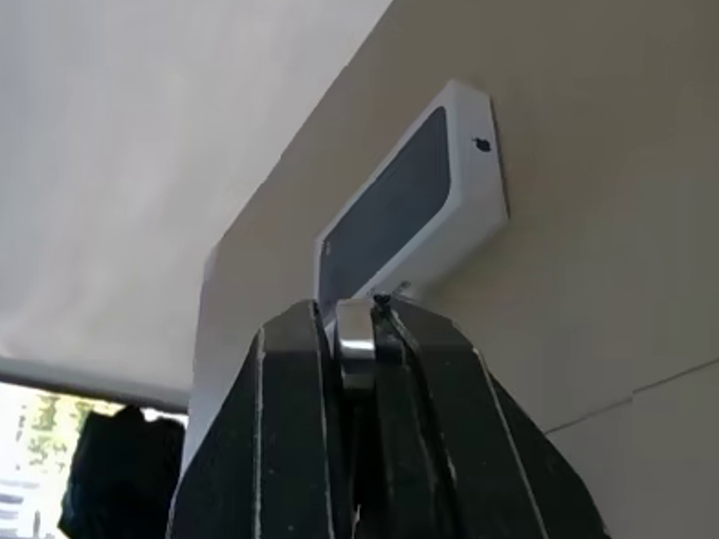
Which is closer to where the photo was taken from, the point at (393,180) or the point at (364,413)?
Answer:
the point at (364,413)
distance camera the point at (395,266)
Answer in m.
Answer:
0.419 m
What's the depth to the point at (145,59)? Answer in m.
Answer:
0.874 m
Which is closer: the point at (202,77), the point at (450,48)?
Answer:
the point at (450,48)
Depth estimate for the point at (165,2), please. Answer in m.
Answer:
0.806 m
